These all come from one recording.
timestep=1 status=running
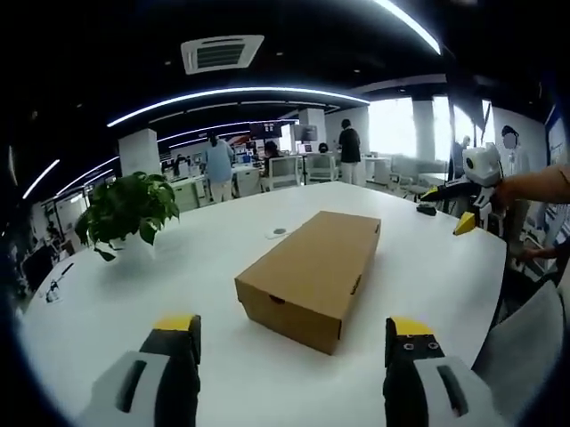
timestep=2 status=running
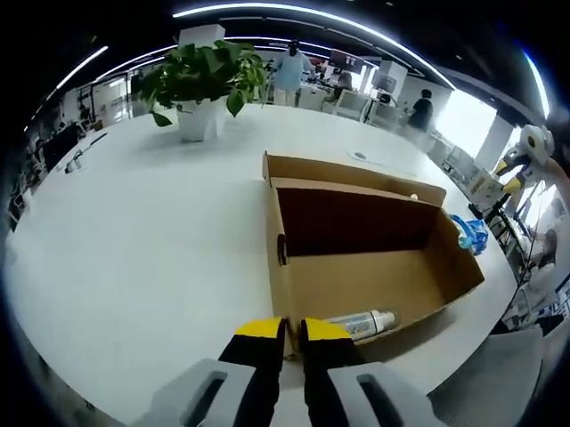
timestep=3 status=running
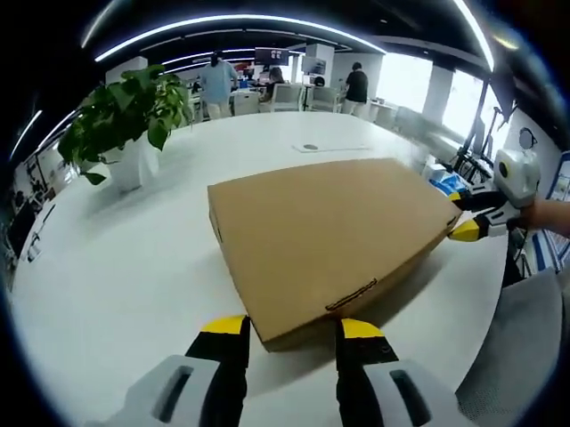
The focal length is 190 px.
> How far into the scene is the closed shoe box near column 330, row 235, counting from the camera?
Around 0.13 m.
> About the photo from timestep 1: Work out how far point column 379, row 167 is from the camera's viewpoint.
Around 4.09 m.
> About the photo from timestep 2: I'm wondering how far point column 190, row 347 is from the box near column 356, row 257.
Around 0.24 m.
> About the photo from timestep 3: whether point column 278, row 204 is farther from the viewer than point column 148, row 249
No.
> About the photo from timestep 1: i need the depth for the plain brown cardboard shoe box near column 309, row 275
Around 0.25 m.
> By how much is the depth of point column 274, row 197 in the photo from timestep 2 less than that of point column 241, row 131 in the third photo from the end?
5.35 m.
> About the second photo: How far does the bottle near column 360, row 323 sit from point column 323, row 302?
Around 0.05 m.
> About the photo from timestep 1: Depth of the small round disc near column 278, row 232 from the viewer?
Around 0.59 m.
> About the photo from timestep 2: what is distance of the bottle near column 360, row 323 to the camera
Around 0.17 m.
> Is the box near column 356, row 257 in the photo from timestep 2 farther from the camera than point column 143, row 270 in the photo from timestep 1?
No.
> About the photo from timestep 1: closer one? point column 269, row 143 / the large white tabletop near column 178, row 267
The large white tabletop near column 178, row 267.
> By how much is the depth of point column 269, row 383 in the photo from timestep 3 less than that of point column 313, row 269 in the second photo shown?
0.11 m.
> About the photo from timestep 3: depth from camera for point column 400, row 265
Around 0.12 m.
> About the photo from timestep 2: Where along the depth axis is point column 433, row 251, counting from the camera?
Around 0.27 m.
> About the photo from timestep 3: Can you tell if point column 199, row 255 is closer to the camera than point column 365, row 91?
Yes.
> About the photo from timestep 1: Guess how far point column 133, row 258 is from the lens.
Around 0.41 m.
